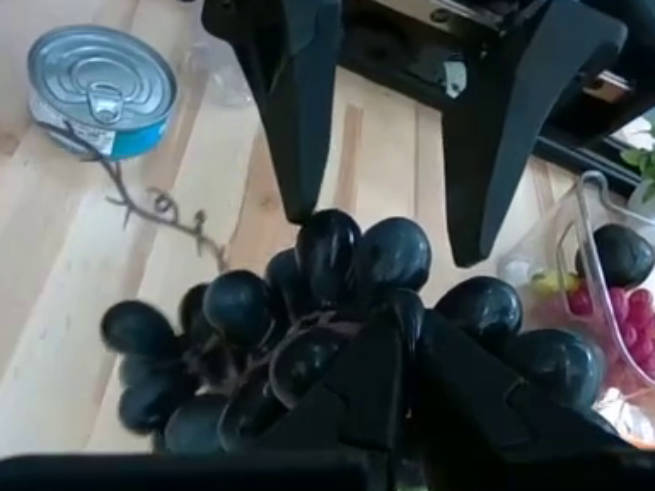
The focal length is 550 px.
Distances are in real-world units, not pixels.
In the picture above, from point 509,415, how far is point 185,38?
44.4cm

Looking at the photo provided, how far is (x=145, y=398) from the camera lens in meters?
0.16

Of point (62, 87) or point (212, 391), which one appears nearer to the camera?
point (212, 391)

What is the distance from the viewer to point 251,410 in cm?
11.6

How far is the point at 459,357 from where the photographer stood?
81 millimetres

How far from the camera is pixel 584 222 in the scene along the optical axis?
36.9cm

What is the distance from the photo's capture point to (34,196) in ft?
1.07

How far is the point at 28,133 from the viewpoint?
0.35m

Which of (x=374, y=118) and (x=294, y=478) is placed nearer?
(x=294, y=478)

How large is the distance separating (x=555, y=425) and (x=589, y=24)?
127mm

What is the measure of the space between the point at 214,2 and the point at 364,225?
0.28 metres

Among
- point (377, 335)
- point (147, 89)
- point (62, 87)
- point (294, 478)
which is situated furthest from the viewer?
point (147, 89)

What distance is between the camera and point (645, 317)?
39.2cm

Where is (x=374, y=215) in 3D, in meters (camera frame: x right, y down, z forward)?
(0.037, -0.023, 0.434)

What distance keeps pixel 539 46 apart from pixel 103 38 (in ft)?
1.01

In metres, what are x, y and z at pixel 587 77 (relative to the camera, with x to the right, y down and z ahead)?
(0.077, -0.050, 0.159)

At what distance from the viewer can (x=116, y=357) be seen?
11.80 inches

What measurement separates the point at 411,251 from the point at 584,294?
0.29 metres

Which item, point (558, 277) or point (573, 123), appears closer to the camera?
point (573, 123)

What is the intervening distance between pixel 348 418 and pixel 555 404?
2.6cm

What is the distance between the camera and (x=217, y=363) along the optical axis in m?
0.14

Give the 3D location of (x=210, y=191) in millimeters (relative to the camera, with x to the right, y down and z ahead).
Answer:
(-78, -36, 380)

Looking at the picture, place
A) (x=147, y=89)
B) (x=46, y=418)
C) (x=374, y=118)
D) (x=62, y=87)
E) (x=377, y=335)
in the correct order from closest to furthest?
(x=377, y=335) < (x=46, y=418) < (x=62, y=87) < (x=147, y=89) < (x=374, y=118)
